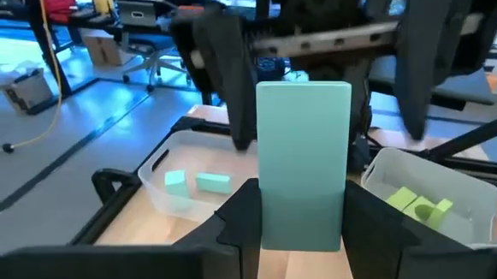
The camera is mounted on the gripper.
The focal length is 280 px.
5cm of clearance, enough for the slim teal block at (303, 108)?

yes

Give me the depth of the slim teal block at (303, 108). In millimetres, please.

~87mm

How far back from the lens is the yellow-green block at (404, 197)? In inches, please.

~18.8in

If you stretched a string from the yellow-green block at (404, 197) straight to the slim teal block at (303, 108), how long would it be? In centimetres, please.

~45.6cm

